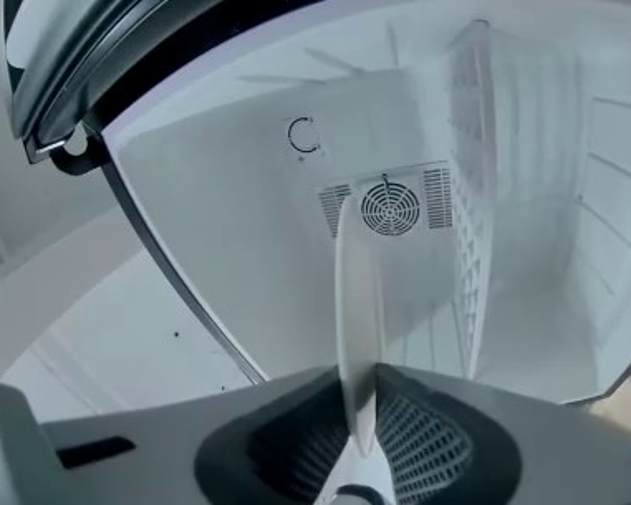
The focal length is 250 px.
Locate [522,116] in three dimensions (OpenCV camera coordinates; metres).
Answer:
(0.229, -0.157, 0.202)

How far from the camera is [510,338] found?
26.8 cm

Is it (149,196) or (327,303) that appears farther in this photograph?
(327,303)

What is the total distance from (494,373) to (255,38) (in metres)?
0.38

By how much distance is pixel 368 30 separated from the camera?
3.49 inches

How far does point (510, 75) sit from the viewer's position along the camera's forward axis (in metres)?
0.18

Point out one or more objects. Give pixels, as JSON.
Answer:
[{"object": "plate", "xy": [355, 308]}]

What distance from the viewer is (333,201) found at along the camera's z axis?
34.6cm

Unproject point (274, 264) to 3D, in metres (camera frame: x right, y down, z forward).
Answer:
(-0.051, 0.014, 0.309)

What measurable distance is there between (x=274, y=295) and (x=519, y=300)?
0.36m

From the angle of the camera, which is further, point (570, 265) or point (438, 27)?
point (570, 265)

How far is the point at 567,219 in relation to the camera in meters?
0.23

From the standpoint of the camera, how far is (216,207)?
0.23 metres

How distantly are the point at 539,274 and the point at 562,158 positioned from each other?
0.19 m

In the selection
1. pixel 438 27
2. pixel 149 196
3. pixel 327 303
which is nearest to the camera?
pixel 438 27

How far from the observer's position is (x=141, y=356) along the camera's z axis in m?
2.12

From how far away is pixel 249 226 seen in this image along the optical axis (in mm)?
274

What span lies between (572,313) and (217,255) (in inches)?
17.84
